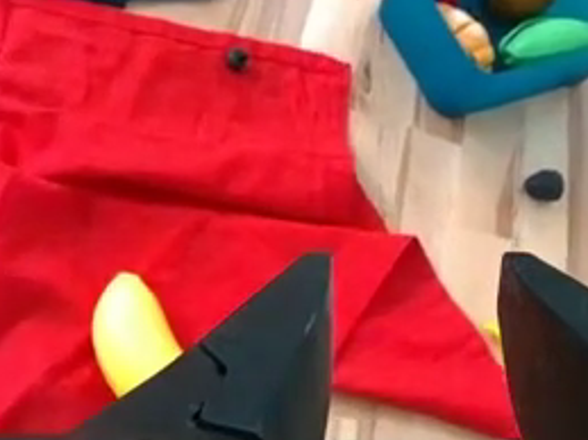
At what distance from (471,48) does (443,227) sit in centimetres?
14.0

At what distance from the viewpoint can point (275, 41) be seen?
512 mm

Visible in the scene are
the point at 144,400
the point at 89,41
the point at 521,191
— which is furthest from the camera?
the point at 521,191

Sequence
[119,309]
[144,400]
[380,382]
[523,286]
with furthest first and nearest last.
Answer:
[380,382] > [119,309] > [523,286] > [144,400]

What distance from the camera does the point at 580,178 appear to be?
1.780ft

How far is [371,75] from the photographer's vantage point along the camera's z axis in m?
0.528

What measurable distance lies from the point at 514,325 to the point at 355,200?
0.368 meters

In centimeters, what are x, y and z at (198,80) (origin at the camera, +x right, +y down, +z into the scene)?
(-6.1, -9.1, 48.2)

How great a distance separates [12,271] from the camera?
39.1 centimetres

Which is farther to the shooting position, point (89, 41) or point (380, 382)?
point (89, 41)

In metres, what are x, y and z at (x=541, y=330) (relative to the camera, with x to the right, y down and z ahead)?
(0.030, 0.013, 0.087)

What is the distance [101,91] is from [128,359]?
0.172 m

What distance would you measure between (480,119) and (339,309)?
201 mm

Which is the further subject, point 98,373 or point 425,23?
point 425,23

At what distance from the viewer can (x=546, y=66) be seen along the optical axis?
505mm

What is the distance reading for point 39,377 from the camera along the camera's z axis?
0.378m

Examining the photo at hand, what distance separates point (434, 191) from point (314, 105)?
0.101m

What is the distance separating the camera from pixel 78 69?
0.457m

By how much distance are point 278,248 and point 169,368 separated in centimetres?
36.6

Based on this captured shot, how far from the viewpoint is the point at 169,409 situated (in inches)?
2.52

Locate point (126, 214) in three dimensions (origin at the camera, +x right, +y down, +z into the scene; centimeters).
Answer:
(-9.3, -0.4, 42.3)

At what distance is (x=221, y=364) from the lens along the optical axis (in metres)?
0.072
